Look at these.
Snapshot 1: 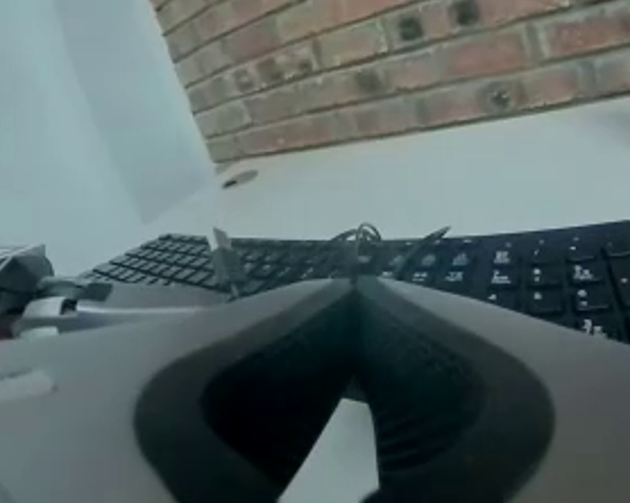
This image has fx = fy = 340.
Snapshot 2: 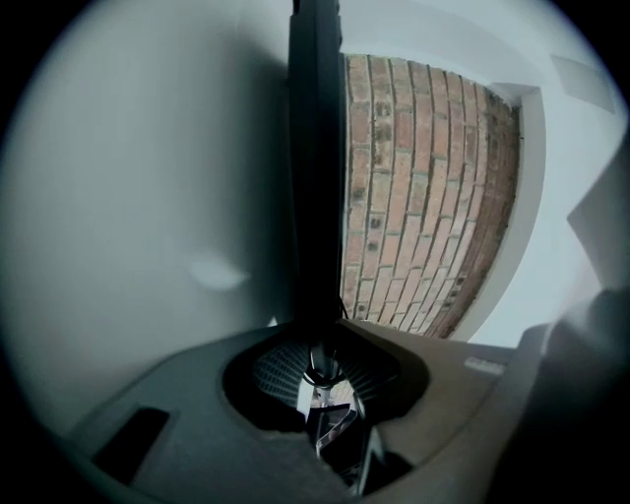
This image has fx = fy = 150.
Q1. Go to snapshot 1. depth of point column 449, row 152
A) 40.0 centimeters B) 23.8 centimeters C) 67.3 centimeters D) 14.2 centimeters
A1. A

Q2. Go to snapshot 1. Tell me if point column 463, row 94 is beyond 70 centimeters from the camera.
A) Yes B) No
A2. B

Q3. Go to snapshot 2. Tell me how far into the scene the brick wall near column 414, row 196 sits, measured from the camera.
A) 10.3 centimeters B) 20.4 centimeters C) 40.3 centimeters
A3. C

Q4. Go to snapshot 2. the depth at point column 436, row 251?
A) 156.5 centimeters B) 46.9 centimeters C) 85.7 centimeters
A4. B

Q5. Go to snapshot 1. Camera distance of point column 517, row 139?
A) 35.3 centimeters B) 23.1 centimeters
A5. A

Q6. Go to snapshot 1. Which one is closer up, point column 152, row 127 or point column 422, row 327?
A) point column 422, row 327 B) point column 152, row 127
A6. A

